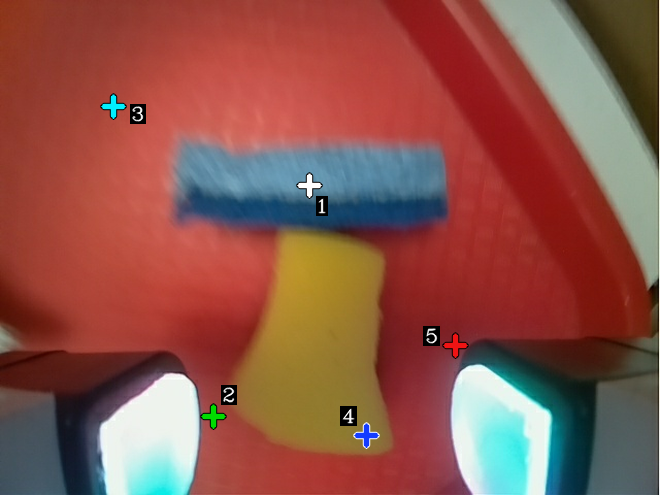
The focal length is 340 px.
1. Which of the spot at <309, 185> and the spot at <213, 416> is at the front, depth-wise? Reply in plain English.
Going with the spot at <309, 185>.
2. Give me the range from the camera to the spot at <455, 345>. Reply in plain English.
Roughly 0.111 m.
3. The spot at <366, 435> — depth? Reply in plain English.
Maybe 0.082 m.
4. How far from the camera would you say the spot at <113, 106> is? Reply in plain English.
It's roughly 0.098 m from the lens.
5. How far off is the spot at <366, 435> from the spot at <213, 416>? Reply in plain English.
Looks like 0.052 m.
